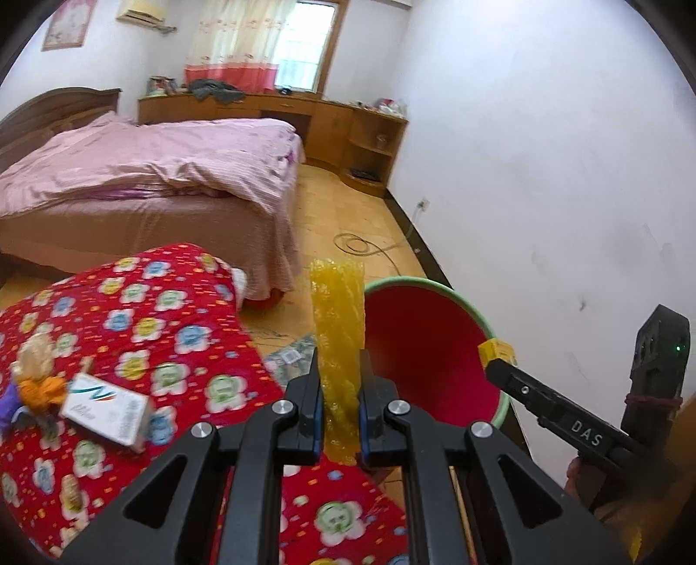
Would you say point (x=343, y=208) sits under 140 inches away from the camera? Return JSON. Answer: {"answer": true}
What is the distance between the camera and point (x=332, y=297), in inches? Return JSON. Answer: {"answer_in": 3.7}
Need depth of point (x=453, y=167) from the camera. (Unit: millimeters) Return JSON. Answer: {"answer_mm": 1341}
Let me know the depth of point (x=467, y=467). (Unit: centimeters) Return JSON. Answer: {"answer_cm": 5.9}
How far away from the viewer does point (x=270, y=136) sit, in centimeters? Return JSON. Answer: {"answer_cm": 131.3}
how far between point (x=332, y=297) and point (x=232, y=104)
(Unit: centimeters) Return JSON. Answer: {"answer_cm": 324.1}
